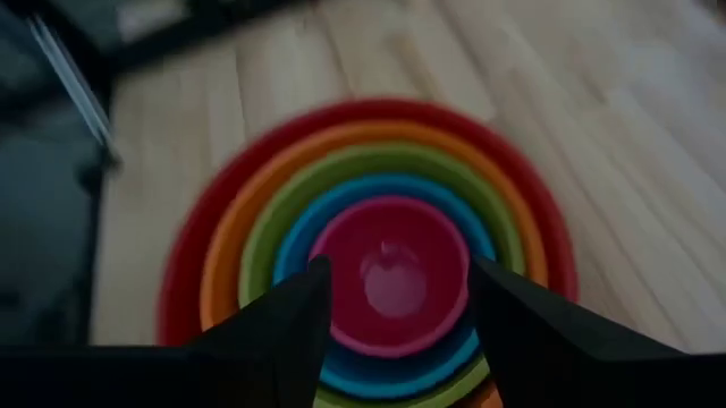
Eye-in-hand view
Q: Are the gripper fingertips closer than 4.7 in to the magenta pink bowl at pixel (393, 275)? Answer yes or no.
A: No.
